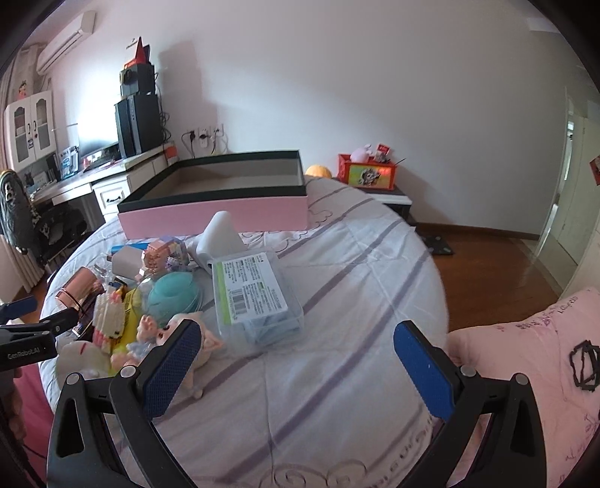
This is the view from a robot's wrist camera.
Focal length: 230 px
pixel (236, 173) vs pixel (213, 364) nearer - Pixel (213, 364).
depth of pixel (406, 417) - 11.2 cm.
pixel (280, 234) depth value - 28.5 cm.
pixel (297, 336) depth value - 16.7 cm.
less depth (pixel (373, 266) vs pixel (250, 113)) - Pixel (373, 266).
